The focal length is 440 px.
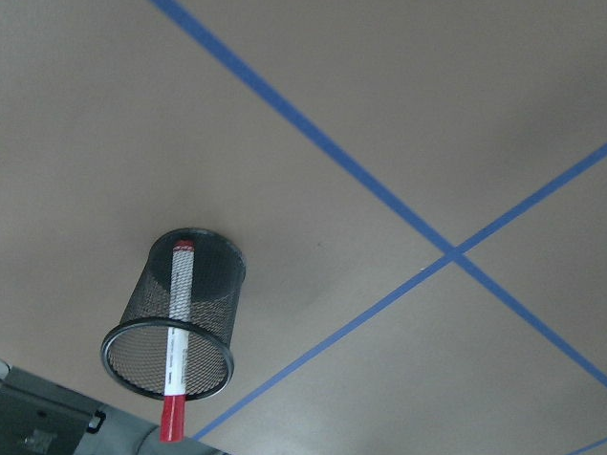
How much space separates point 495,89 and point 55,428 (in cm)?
170.5

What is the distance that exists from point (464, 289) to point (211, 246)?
226 mm

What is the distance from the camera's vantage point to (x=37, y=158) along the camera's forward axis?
0.322 m

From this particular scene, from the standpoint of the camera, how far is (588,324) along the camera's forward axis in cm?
42.6

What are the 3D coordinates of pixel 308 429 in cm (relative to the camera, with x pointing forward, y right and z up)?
(54.9, 0.6, -25.1)

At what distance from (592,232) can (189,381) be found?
342 mm

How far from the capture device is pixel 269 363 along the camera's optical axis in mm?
469

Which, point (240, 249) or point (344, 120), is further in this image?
point (240, 249)

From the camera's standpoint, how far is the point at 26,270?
1.288 feet

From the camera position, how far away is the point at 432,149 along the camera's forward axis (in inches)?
12.36

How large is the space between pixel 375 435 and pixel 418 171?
38.1cm

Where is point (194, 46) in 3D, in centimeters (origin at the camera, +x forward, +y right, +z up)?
(27.3, -6.7, 11.1)

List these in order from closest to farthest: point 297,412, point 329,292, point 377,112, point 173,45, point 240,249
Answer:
point 173,45 < point 377,112 < point 240,249 < point 329,292 < point 297,412

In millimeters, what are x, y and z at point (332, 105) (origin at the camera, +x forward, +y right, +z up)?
(295, 19, 81)

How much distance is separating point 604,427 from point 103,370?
1.962 feet

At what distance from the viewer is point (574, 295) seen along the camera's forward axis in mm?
401

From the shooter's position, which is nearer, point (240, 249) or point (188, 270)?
point (188, 270)

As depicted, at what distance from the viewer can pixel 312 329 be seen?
0.435 m

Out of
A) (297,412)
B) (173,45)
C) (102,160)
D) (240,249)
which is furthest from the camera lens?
(297,412)

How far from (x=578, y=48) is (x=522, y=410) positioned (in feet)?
1.377

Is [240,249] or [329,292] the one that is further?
[329,292]

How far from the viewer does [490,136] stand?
1.006 ft

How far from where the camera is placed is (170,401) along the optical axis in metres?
0.310
